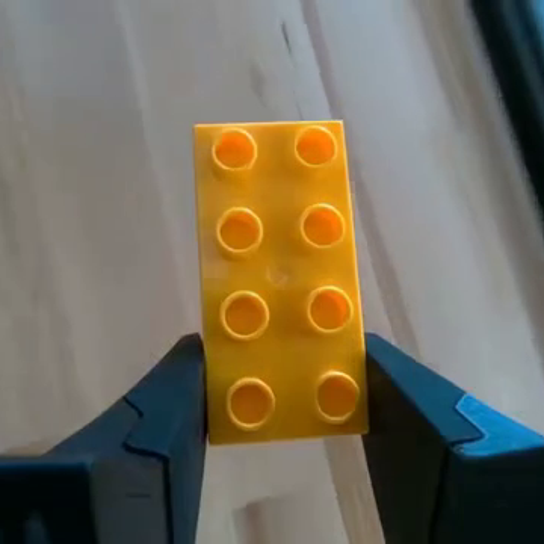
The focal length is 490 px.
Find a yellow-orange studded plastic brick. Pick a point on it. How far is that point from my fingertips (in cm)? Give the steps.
Where the fingertips would meet: pixel (278, 357), depth ≈ 10.9 cm
Yellow-orange studded plastic brick: pixel (277, 248), depth ≈ 9.3 cm
Forward = object depth - fingertip depth = 9.3 - 10.9 = -1.6 cm
Right of the fingertips ≈ -0.2 cm
Down from the fingertips ≈ -2.3 cm
Straight-line distance = sqrt(forward^2 + right^2 + down^2) = sqrt((-1.6)^2 + (-0.2)^2 + (-2.3)^2) = 2.8 cm
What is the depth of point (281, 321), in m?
0.09
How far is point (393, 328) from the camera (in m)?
0.22
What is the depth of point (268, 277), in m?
0.09
